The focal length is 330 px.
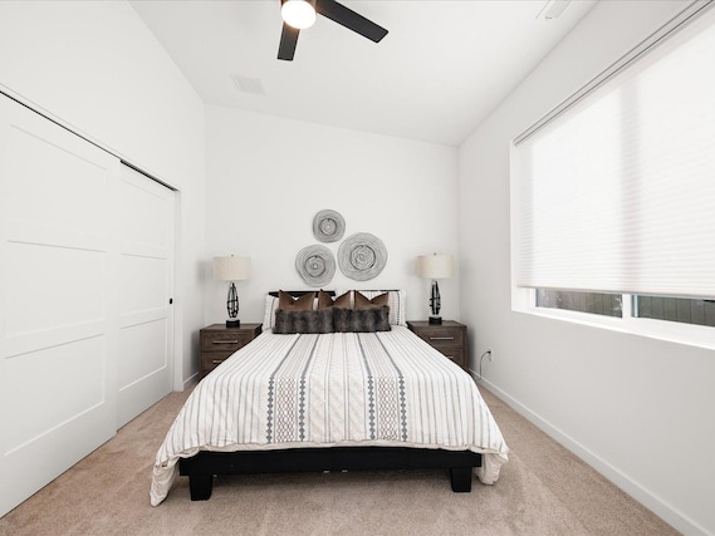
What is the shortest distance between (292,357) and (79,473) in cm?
136

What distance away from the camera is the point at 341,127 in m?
3.89

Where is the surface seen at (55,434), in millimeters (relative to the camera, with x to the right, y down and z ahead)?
(-1714, 947, 1767)

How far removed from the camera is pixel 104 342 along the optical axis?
2.15m

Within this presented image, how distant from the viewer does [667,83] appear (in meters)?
1.61

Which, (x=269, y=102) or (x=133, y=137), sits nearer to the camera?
(x=133, y=137)

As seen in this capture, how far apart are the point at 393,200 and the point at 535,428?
2.63 m

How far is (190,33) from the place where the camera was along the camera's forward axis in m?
2.61

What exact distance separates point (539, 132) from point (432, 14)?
1.15 metres

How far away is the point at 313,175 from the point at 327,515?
3.27m

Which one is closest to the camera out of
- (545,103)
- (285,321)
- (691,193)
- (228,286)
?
(691,193)

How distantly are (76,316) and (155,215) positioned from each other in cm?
120

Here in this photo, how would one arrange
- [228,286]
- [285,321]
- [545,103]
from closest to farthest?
[545,103] < [285,321] < [228,286]

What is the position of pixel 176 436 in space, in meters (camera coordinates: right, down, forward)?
(-0.90, 0.83, 1.57)

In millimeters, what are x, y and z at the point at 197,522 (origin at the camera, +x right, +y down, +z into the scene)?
(-737, 1171, 1467)

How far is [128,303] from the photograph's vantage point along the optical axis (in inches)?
97.1

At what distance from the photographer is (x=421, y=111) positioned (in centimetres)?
327

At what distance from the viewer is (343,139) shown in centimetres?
391

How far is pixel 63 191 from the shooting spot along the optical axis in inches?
72.3

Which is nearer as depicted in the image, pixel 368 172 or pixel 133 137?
pixel 133 137

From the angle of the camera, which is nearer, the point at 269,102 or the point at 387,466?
the point at 387,466

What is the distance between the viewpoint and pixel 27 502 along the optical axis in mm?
1565

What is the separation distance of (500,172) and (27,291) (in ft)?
11.4
